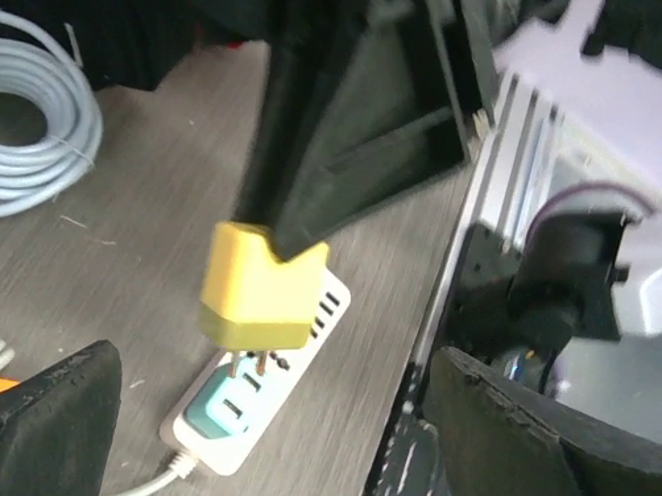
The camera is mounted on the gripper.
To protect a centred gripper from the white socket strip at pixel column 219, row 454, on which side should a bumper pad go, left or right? left
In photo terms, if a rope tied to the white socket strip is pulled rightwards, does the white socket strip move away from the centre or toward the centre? toward the centre
